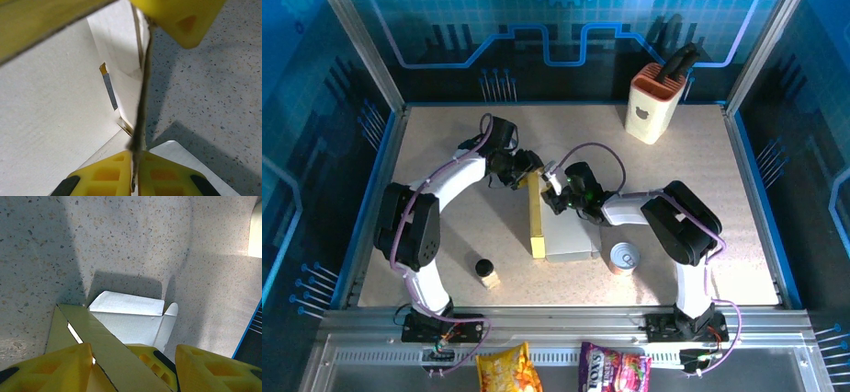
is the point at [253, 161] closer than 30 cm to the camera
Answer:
Yes
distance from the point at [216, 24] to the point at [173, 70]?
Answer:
10.9 cm
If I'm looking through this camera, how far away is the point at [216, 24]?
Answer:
22.8 cm
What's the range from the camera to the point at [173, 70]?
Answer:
19.2 cm
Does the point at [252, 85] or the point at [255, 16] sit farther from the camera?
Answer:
The point at [255, 16]
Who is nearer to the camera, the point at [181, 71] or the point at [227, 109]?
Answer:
The point at [227, 109]
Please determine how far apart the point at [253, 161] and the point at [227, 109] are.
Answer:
5.0 cm
